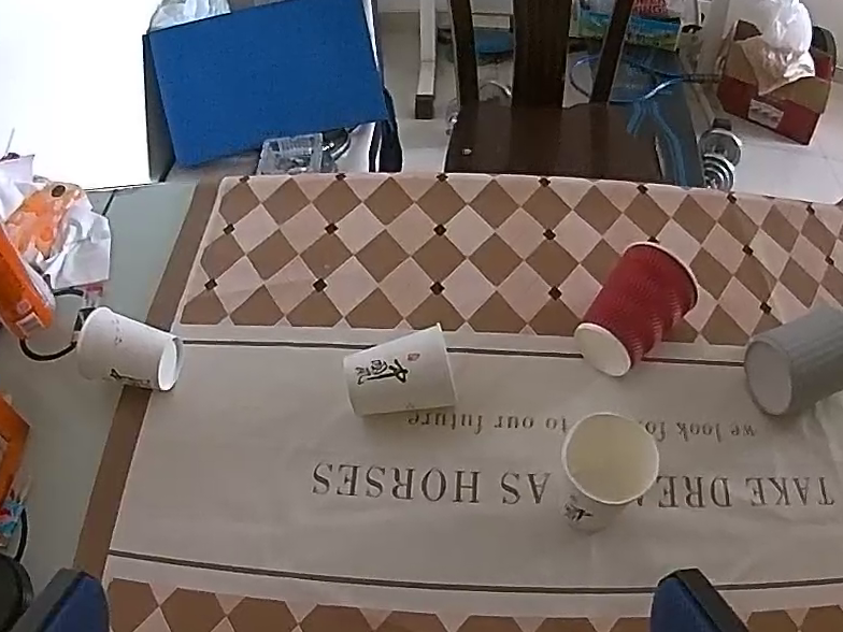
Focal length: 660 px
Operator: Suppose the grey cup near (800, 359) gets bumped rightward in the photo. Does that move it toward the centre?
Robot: no
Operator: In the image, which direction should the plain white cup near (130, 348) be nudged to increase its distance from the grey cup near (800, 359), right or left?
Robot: left
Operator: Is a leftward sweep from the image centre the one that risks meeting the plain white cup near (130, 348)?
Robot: yes
